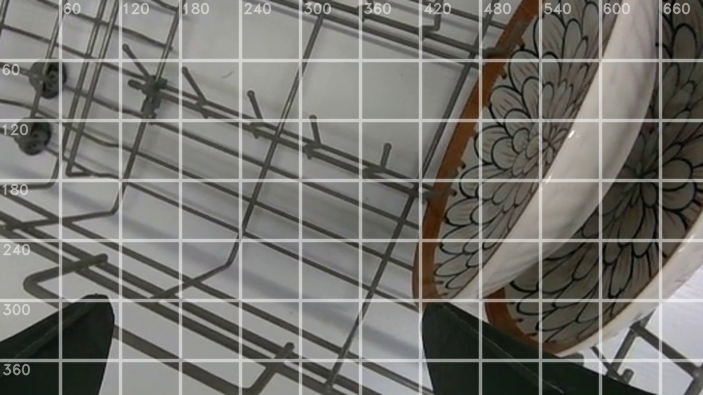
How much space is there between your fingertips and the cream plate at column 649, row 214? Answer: 8.2 inches
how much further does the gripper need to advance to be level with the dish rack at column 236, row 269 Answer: 7.7 inches
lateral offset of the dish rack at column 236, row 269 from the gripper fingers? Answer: left 1.0 inches
